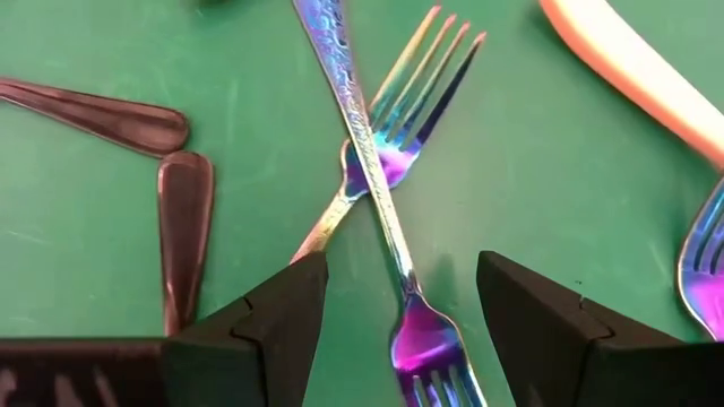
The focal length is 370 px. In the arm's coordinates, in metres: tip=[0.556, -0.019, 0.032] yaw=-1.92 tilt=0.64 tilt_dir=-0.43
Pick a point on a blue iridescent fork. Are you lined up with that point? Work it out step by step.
Blue iridescent fork: at (699, 270)
Going straight down, the gripper lands at: (387, 275)
Offset right in the picture: about 0.120 m
Offset up in the picture: about 0.002 m
Picture right, in the arm's axes = (cos(yaw), sin(yaw)) = (cos(-1.92), sin(-1.92)) = (-0.342, -0.940)
Picture up, in the arm's axes = (-sin(yaw), cos(yaw)) = (0.940, -0.342)
Move = offset right * picture right + offset up * picture up = 0.120 * (-0.342, -0.940) + 0.002 * (0.940, -0.342) = (-0.039, -0.113) m
Goal = tip + move = (0.556, -0.019) + (-0.039, -0.113) = (0.517, -0.132) m
Length of the move = sqrt((-0.039)^2 + (-0.113)^2) = 0.120 m
Lined up (within 0.02 m)? 0.120 >= 0.02, so no
